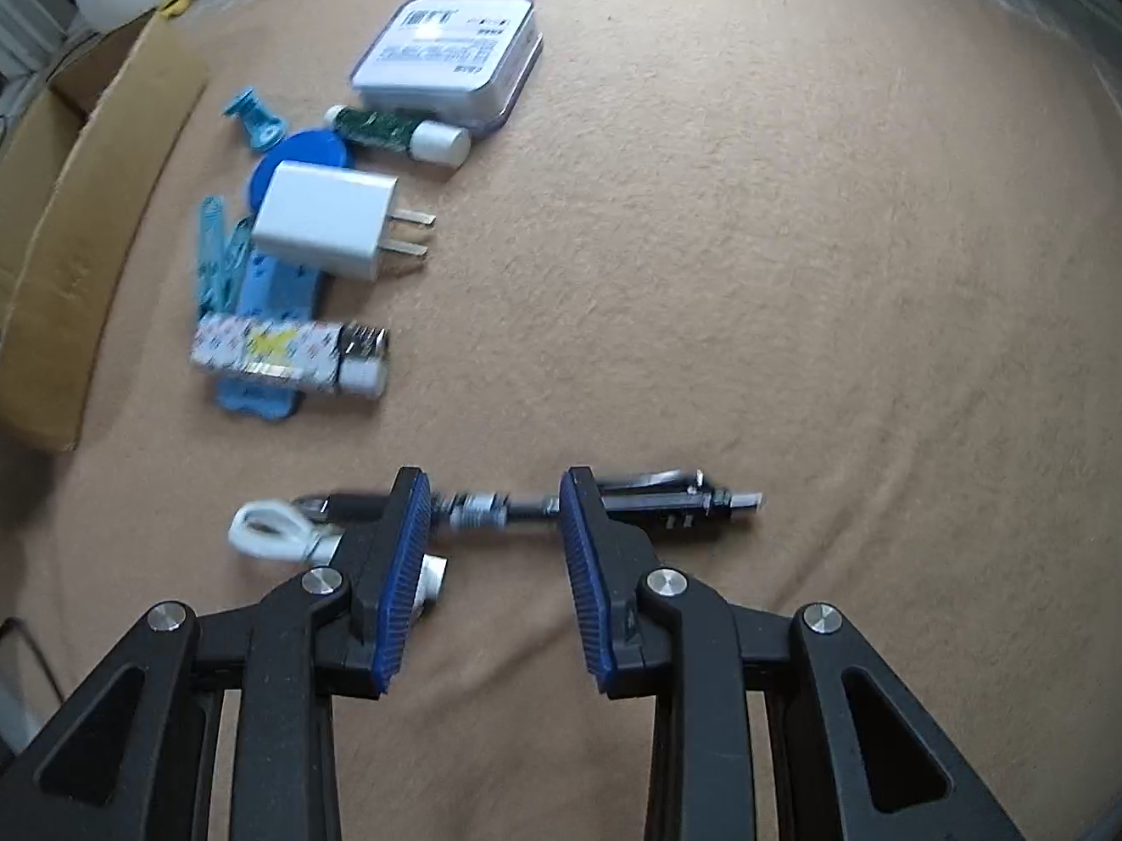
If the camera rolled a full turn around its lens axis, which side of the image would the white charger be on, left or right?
left
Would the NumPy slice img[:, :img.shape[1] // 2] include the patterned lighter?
yes
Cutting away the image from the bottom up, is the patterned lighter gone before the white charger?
yes
